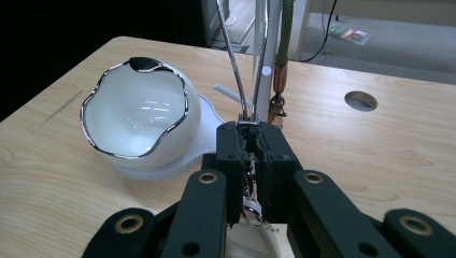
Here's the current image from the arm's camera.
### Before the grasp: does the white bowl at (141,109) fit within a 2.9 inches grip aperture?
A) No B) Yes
A

